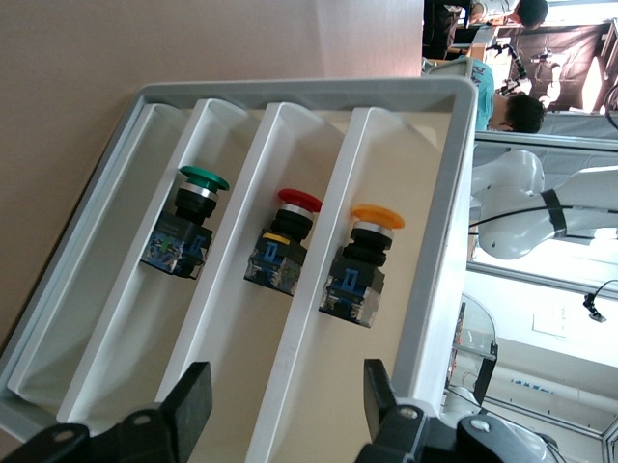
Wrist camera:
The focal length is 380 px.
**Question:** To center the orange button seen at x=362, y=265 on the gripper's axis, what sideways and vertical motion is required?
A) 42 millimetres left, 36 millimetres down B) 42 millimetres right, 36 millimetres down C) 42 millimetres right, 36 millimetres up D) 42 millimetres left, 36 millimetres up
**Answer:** C)

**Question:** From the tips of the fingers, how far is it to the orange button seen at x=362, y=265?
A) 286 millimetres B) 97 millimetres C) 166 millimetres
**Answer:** B)

